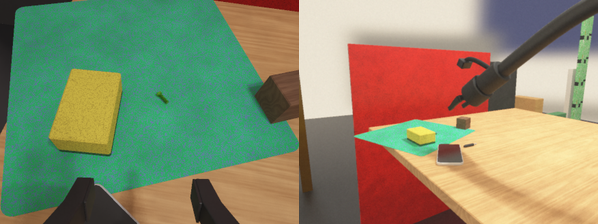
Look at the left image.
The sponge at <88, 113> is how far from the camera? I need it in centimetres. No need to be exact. Roughly 25 centimetres.
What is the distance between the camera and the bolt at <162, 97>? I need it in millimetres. Roughly 308 millimetres from the viewpoint.
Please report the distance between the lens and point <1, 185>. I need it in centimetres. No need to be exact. 25 centimetres from the camera.
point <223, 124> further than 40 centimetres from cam No
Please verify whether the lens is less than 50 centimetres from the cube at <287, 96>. Yes
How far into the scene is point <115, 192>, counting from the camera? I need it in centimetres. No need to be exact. 25 centimetres or so.
